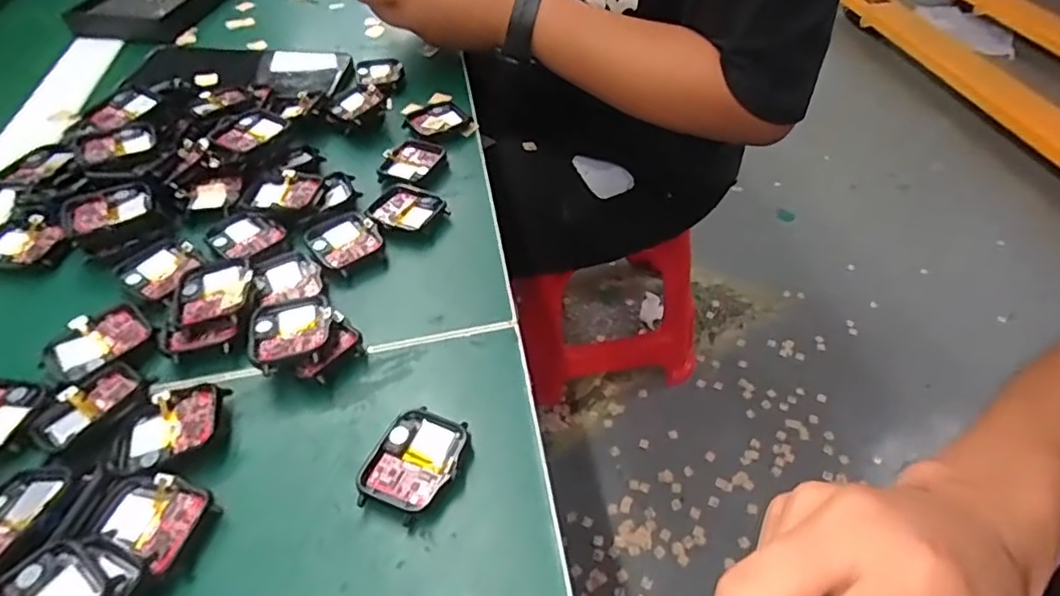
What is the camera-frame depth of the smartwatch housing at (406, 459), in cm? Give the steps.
Edges: (464, 422), (408, 525)
Real size parallel to the image plane ≈ 5.3 cm
Apparent size = sqrt((464 - 408)^2 + (525 - 422)^2) = 117 px
Focal length ≈ 600 px
Depth = focal length * real size / apparent size = 600 * 5.3 / 117 = 27.2 cm
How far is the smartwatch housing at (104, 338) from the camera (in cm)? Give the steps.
Edges: (44, 367), (143, 315)
Real size parallel to the image plane ≈ 5.7 cm
Apparent size = sqrt((143 - 44)^2 + (367 - 315)^2) = 112 px
Depth = focal length * real size / apparent size = 600 * 5.7 / 112 = 30.5 cm
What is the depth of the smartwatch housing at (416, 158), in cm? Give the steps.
Edges: (382, 162), (446, 162)
Real size parallel to the image plane ≈ 4.6 cm
Apparent size = 446 - 382 = 64 px
Depth = focal length * real size / apparent size = 600 * 4.6 / 64 = 43.1 cm
